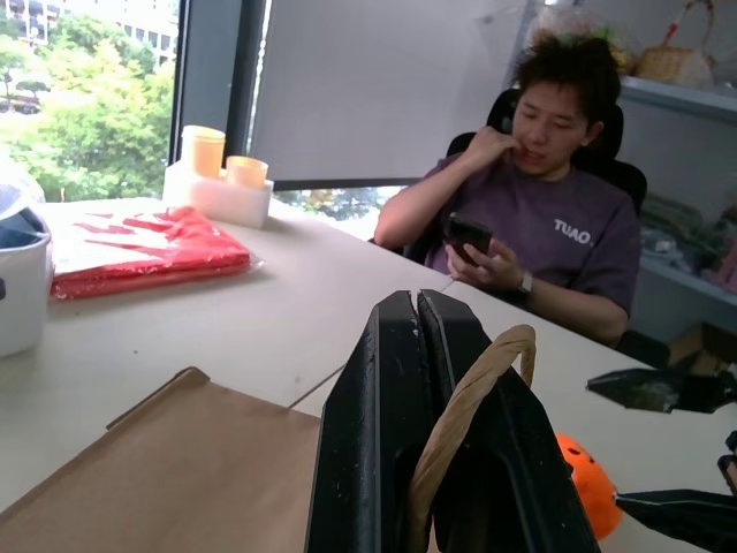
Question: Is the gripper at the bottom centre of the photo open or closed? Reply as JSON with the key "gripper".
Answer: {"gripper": "closed"}

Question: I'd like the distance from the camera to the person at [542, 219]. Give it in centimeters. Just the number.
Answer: 95.8

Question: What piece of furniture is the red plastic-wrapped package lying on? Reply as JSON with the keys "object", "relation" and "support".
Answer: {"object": "red plastic-wrapped package", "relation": "on", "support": "table"}

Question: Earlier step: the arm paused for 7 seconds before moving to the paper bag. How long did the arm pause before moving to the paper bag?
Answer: The arm paused for 7 seconds.

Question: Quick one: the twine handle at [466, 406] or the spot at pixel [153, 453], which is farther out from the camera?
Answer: spot at pixel [153, 453]

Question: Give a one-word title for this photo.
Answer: Workspace

